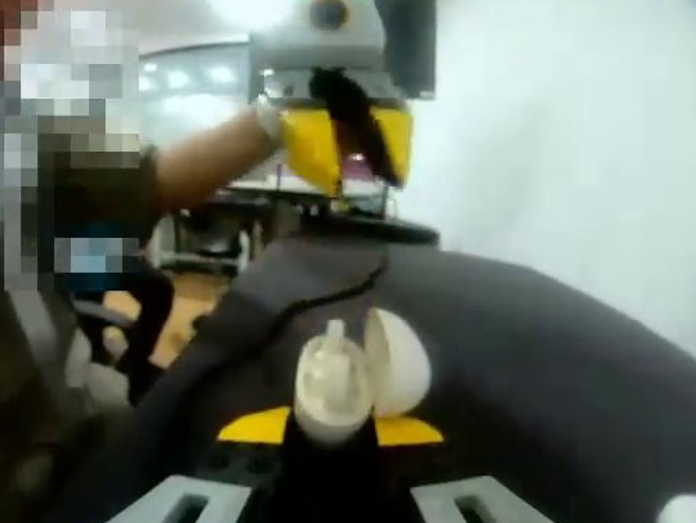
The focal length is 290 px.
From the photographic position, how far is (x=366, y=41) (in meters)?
0.156

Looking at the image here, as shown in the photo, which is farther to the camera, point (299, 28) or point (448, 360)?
point (448, 360)

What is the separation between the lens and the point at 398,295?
33.1 centimetres

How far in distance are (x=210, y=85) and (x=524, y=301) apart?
2.819 meters

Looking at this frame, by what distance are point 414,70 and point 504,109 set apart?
0.455 meters

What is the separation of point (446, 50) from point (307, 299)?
1.581m

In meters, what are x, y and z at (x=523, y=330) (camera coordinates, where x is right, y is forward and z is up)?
(0.187, 0.266, -0.070)

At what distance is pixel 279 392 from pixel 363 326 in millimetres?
110

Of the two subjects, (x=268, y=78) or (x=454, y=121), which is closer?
(x=268, y=78)

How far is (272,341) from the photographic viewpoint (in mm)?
191

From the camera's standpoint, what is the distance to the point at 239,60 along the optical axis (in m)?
2.078

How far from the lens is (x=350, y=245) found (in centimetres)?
62.0

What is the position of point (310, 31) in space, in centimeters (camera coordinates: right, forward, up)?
(-2.2, 14.7, 15.1)

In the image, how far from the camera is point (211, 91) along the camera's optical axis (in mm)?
2123

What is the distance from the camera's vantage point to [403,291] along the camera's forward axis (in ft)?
1.142

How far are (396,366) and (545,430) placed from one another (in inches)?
4.46

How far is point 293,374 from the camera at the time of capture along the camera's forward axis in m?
0.156

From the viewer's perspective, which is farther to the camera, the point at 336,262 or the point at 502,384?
the point at 336,262

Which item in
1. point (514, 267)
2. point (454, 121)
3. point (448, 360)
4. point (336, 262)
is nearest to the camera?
point (448, 360)

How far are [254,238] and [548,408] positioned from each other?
201.1 cm

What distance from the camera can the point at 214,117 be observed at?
7.184 ft

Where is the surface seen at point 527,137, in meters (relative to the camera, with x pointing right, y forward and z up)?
(0.561, 0.735, 0.393)

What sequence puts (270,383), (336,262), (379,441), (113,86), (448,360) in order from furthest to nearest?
1. (113,86)
2. (336,262)
3. (448,360)
4. (270,383)
5. (379,441)
